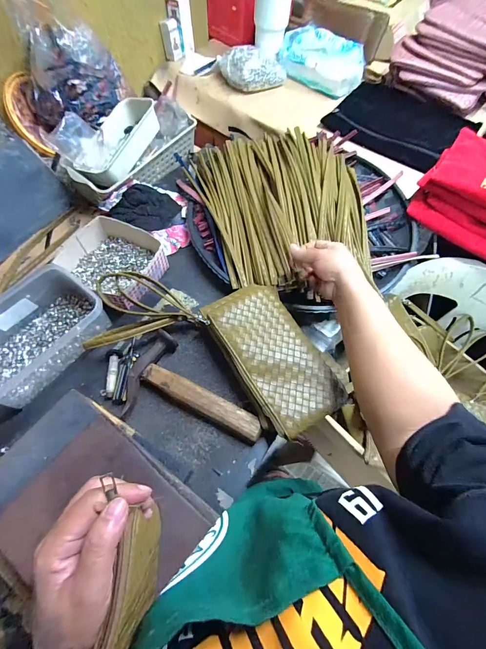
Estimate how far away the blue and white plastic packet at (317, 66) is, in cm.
80.7
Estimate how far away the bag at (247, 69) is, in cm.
81.2
